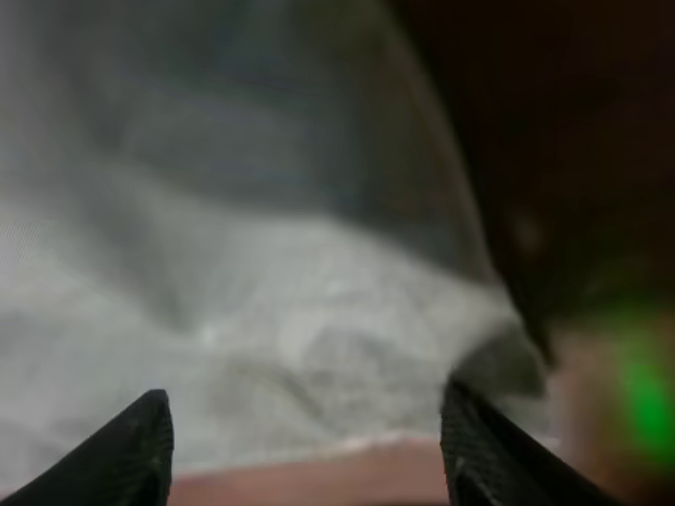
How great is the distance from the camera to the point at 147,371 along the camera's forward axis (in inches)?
4.70

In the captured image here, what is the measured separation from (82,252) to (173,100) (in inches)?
1.64

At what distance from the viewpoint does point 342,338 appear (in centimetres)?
9.6

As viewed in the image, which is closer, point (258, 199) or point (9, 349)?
point (258, 199)

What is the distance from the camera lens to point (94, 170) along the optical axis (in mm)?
74

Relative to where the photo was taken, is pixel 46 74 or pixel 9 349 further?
pixel 9 349

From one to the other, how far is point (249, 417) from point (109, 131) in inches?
3.36

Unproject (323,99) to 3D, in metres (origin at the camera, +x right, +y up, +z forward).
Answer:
(-0.002, 0.019, 0.061)

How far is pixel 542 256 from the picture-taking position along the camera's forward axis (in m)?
0.07

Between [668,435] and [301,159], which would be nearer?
[301,159]

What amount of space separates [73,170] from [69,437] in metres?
0.12

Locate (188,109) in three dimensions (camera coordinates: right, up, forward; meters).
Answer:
(-0.020, 0.019, 0.065)

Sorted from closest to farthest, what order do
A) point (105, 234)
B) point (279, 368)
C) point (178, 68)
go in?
point (178, 68) → point (105, 234) → point (279, 368)

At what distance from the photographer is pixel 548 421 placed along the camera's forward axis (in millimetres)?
105

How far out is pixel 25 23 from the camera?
0.192 feet

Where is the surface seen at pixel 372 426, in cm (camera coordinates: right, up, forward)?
(0.8, -4.1, 11.9)

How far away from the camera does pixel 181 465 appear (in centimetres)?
16.1

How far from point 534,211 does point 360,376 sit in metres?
0.05

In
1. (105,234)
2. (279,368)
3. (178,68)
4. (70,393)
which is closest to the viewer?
(178,68)

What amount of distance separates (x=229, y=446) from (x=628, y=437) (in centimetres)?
10.1

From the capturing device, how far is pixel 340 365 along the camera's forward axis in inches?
4.04

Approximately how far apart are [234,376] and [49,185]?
0.193ft

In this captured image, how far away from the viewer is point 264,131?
6.5 cm
